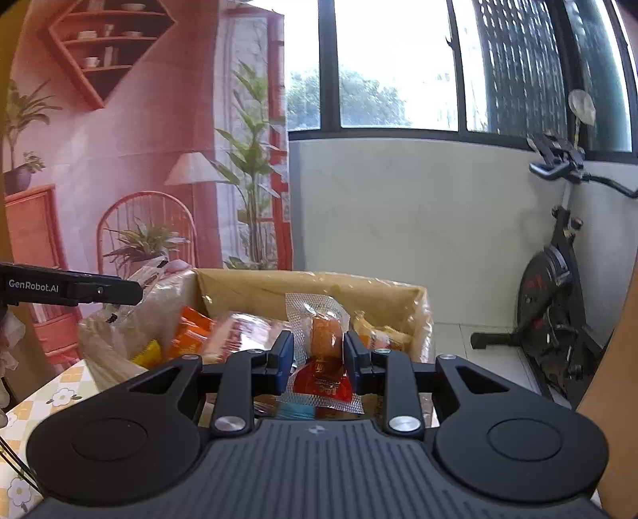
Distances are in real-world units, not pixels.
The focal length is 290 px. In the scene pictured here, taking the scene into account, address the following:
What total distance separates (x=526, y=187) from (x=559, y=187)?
19.2 cm

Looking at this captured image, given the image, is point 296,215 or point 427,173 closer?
point 427,173

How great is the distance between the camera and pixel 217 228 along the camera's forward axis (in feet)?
3.755

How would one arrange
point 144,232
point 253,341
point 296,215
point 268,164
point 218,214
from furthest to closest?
point 296,215, point 268,164, point 218,214, point 144,232, point 253,341

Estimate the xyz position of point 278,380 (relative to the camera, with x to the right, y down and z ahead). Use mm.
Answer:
(-12, 38, 94)

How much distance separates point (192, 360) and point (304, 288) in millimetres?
235

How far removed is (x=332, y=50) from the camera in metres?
1.364

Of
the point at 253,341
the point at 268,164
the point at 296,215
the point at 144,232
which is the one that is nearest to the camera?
the point at 253,341

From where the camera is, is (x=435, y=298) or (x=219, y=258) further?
(x=435, y=298)

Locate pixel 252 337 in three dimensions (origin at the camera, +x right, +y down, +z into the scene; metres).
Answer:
(-0.045, 0.051, 0.205)

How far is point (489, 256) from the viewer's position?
1.300 metres

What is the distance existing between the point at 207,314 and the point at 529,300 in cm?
129.0

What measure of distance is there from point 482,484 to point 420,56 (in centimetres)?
175.5

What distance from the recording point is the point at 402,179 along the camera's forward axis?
53.12 inches

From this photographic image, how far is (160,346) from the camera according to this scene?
29.1 centimetres

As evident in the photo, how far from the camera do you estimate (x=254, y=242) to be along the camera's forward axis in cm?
128.4

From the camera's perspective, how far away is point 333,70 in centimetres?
140.3

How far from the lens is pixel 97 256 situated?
0.811 m

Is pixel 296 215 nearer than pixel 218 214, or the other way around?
pixel 218 214

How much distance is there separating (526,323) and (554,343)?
20.12 inches

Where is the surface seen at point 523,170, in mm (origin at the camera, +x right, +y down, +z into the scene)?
(992, -457, 1114)

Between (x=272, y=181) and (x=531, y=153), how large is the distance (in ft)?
4.112

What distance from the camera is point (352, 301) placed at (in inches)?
11.79
